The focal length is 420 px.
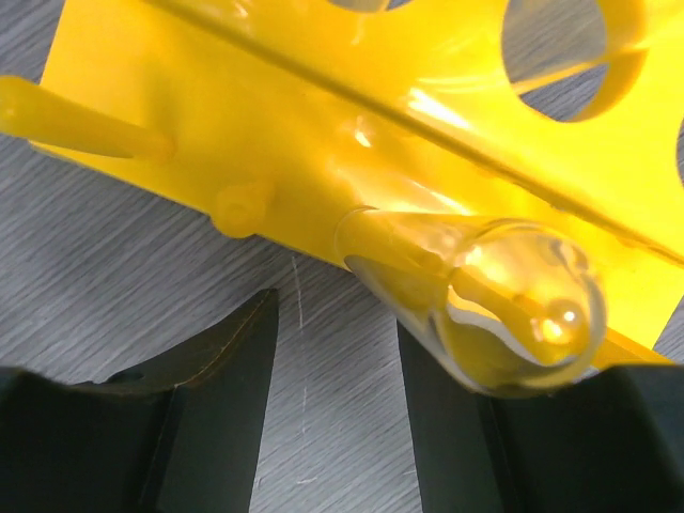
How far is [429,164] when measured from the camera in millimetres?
137

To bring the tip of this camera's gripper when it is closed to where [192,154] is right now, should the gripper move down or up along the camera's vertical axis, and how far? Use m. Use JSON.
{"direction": "up", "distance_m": 0.050}

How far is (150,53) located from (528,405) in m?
0.13

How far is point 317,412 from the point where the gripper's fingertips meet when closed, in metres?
0.05

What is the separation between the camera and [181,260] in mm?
146

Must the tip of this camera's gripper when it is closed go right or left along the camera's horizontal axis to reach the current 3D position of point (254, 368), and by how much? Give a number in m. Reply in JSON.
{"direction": "left", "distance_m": 0.022}

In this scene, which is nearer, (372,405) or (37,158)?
(37,158)

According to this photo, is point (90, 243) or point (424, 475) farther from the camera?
point (90, 243)

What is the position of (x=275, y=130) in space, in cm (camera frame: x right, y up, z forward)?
(-2.1, 3.9, 13.1)

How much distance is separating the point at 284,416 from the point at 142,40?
0.454 ft

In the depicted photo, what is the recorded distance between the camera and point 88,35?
0.396 feet

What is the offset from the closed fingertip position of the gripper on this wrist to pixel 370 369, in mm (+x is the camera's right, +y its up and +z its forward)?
(13, -27, 16)

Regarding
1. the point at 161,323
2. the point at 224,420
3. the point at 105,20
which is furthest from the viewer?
the point at 161,323

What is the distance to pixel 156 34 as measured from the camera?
0.401 feet

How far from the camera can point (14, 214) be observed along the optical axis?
0.442 ft

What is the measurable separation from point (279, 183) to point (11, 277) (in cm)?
9.6

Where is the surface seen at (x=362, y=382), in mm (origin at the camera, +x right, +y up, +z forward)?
(8, -50, 166)

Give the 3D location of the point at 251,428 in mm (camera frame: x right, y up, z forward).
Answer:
(-25, -46, 112)

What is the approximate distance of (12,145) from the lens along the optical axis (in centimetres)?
13.0

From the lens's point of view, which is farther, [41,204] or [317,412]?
[317,412]

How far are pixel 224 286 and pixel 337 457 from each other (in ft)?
0.28

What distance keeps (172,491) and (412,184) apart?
0.11 meters

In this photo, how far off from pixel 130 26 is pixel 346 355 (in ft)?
0.43

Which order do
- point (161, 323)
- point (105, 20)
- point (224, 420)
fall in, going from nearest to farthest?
point (224, 420), point (105, 20), point (161, 323)

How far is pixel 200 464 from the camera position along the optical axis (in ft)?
0.24

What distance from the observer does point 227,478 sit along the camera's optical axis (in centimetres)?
9.0

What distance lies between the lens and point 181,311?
0.490ft
